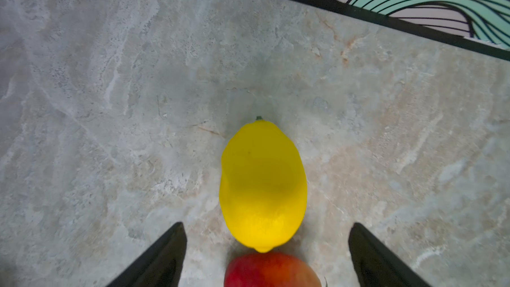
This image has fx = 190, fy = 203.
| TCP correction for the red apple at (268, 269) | right: 0 cm and down: 7 cm |
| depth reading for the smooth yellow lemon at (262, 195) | 12 cm |
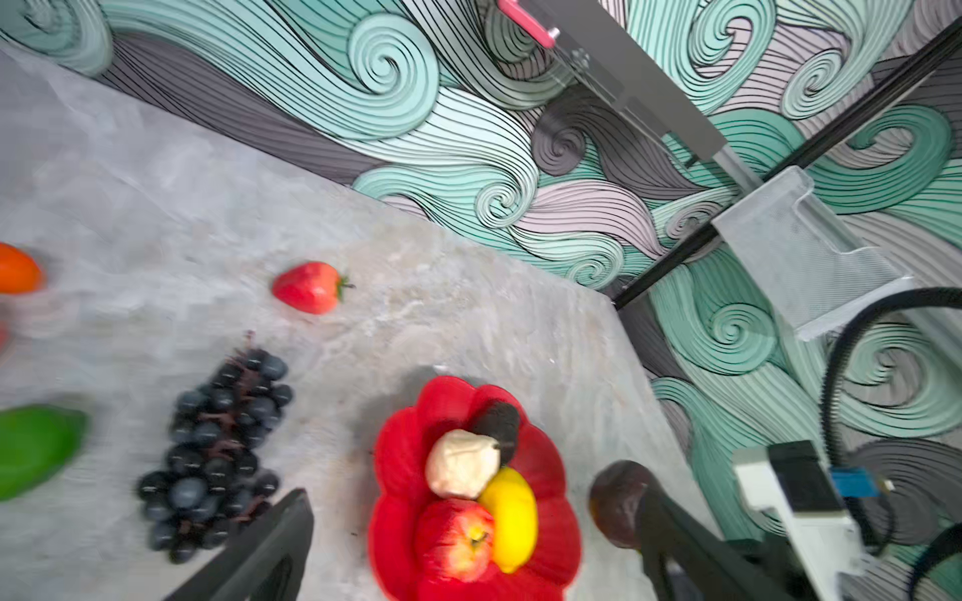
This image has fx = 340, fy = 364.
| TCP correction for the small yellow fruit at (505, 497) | right: 3 cm and down: 23 cm |
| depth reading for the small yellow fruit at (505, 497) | 34 cm |
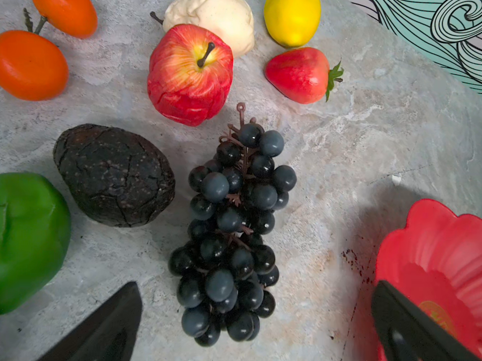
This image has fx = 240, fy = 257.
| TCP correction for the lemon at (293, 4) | right: 4 cm and up: 10 cm |
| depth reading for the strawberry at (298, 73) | 26 cm |
